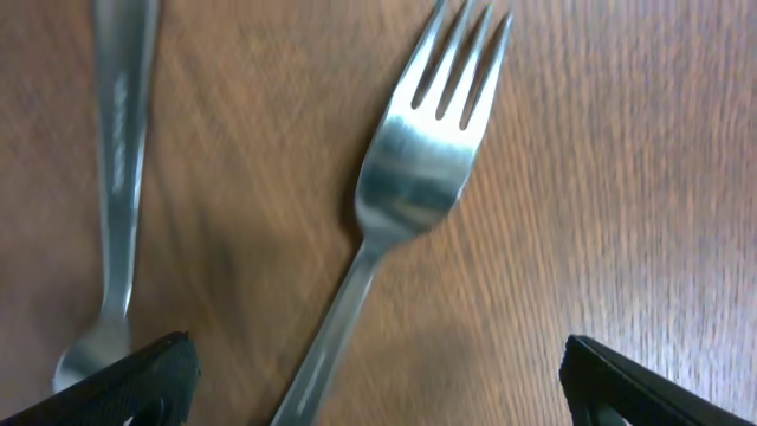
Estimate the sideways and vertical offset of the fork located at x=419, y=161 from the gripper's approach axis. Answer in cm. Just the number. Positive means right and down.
(1.2, -3.9)

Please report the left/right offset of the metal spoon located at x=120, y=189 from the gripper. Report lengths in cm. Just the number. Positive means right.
-7.7

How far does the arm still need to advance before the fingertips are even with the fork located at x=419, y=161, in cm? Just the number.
3.1

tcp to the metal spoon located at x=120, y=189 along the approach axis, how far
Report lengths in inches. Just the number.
1.4

